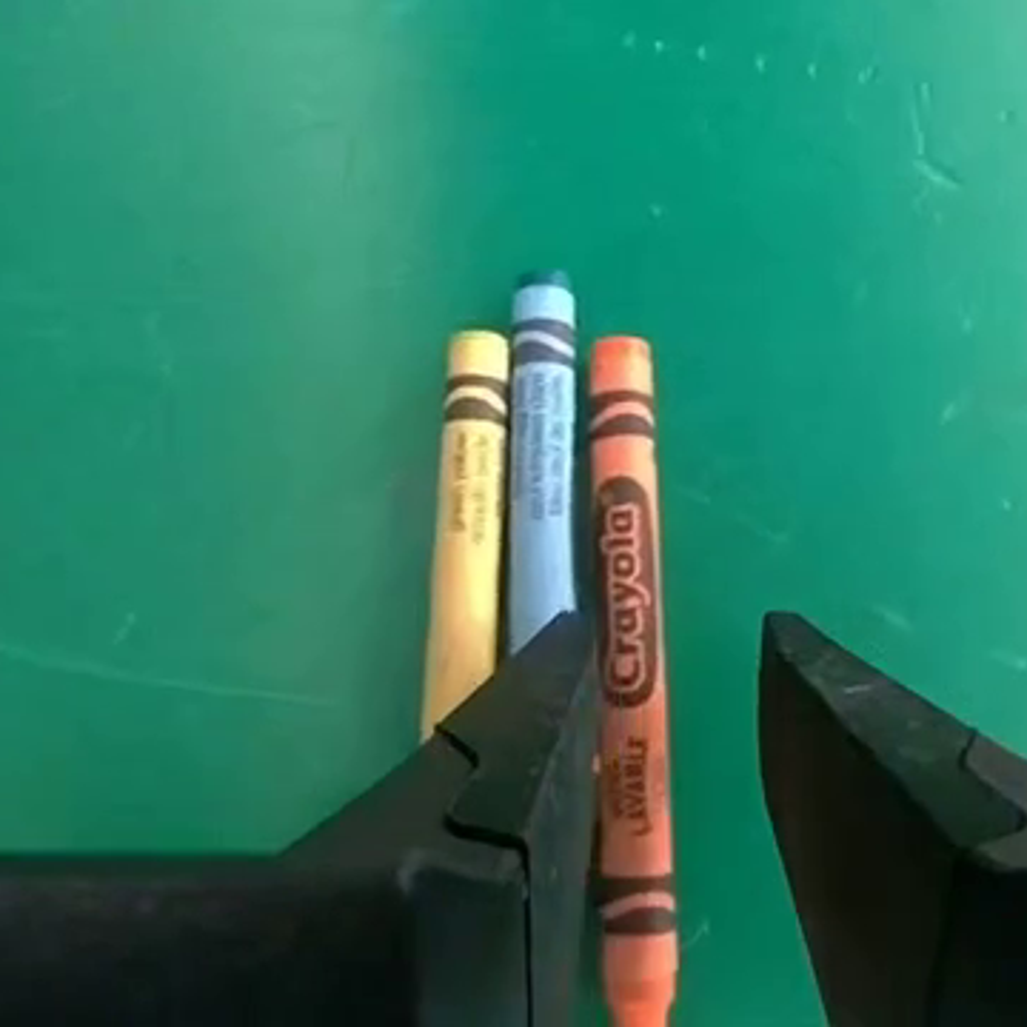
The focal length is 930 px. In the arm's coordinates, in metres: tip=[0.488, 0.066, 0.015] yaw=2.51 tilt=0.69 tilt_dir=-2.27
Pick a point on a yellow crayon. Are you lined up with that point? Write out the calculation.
Yellow crayon: pixel (466, 514)
Where the gripper would land, going straight down: (685, 678)
Error right in the picture ~ -0.029 m
Error up in the picture ~ 0.019 m
Picture right, in the arm's axes = (cos(yaw), sin(yaw)) = (cos(2.51), sin(2.51)) = (-0.807, 0.590)
Picture up, in the arm's axes = (-sin(yaw), cos(yaw)) = (-0.590, -0.807)
Move = error right * picture right + error up * picture up = -0.029 * (-0.807, 0.590) + 0.019 * (-0.590, -0.807) = (0.012, -0.032) m
Target = tip + move = (0.488, 0.066) + (0.012, -0.032) = (0.500, 0.034) m
Length of the move = sqrt(0.012**2 + (-0.032)**2) = 0.034 m
Lined up (within 0.02 m)? 0.034 >= 0.02, so no
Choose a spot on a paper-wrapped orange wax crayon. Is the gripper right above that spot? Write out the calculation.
Paper-wrapped orange wax crayon: pixel (620, 657)
Where the gripper would land, going straight down: (685, 678)
Error right in the picture ~ -0.009 m
Error up in the picture ~ 0.001 m
Picture right, in the arm's axes = (cos(yaw), sin(yaw)) = (cos(2.51), sin(2.51)) = (-0.807, 0.590)
Picture up, in the arm's axes = (-sin(yaw), cos(yaw)) = (-0.590, -0.807)
Move = error right * picture right + error up * picture up = -0.009 * (-0.807, 0.590) + 0.001 * (-0.590, -0.807) = (0.007, -0.006) m
Target = tip + move = (0.488, 0.066) + (0.007, -0.006) = (0.495, 0.060) m
Length of the move = sqrt(0.007**2 + (-0.006)**2) = 0.009 m
Lined up (within 0.02 m)? 0.009 < 0.02, so yes
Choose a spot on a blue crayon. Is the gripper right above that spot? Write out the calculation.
Blue crayon: pixel (534, 472)
Where the gripper would land, going straight down: (685, 678)
Error right in the picture ~ -0.020 m
Error up in the picture ~ 0.024 m
Picture right, in the arm's axes = (cos(yaw), sin(yaw)) = (cos(2.51), sin(2.51)) = (-0.807, 0.590)
Picture up, in the arm's axes = (-sin(yaw), cos(yaw)) = (-0.590, -0.807)
Move = error right * picture right + error up * picture up = -0.020 * (-0.807, 0.590) + 0.024 * (-0.590, -0.807) = (0.002, -0.031) m
Target = tip + move = (0.488, 0.066) + (0.002, -0.031) = (0.490, 0.035) m
Length of the move = sqrt(0.002**2 + (-0.031)**2) = 0.031 m
Lined up (within 0.02 m)? 0.031 >= 0.02, so no
